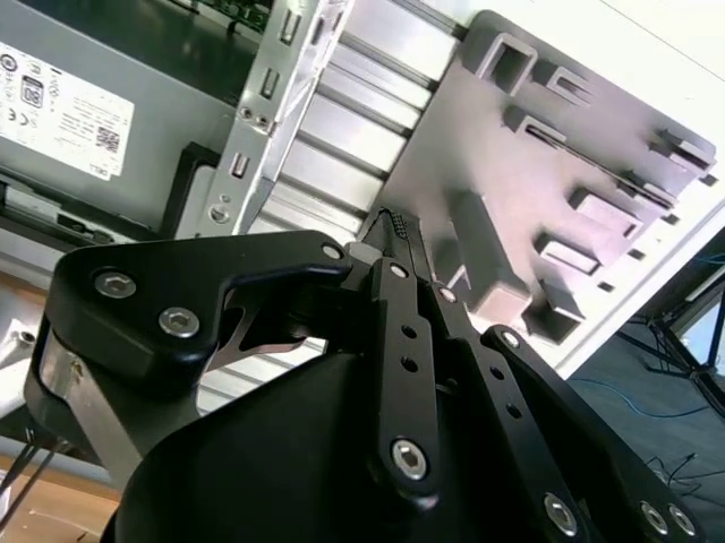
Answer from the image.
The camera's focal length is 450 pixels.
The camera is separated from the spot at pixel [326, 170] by 36.9 cm.
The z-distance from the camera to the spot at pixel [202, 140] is 20.2 cm.
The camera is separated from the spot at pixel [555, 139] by 31.8 cm.
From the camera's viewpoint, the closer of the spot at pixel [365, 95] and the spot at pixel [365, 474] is the spot at pixel [365, 474].
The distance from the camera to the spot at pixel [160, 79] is 19.0 cm.
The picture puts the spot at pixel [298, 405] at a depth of 7.5 cm.
